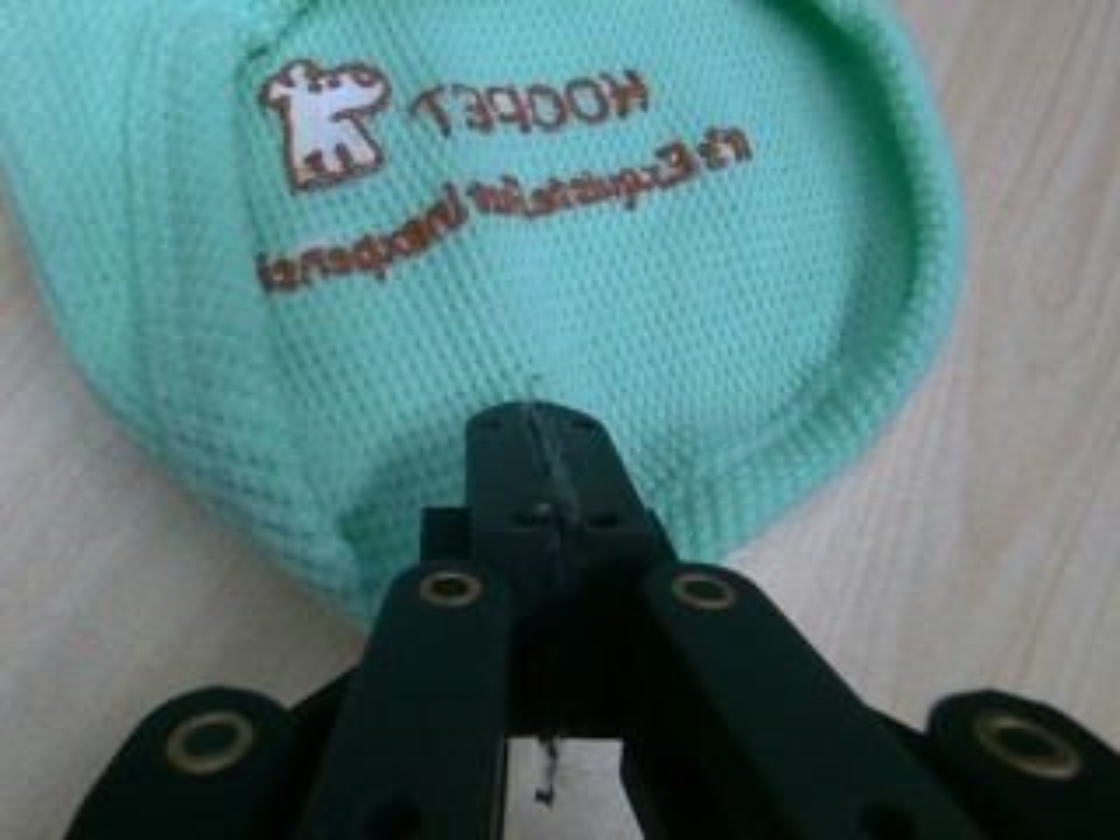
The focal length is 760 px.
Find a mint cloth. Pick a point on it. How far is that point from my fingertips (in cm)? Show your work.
Where the fingertips would meet: pixel (526, 470), depth ~ 11.4 cm
Mint cloth: pixel (393, 218), depth ~ 11.0 cm
Ahead = object depth - fingertip depth = 11.0 - 11.4 = -0.4 cm
Right of the fingertips ~ -1.9 cm
Down from the fingertips ~ -3.7 cm
Straight-line distance = sqrt(ahead**2 + right**2 + down**2) = sqrt((-0.4)**2 + (-1.9)**2 + (-3.7)**2) = 4.2 cm
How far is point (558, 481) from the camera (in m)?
0.084
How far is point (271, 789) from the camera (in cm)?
5.2
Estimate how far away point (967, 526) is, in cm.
12.7
